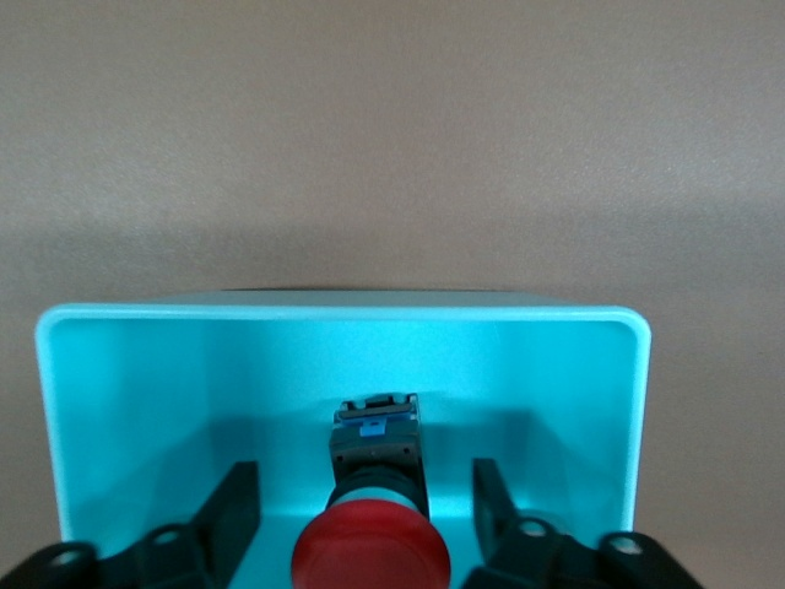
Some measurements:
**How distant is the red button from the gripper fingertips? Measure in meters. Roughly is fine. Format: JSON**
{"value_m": 0.06}

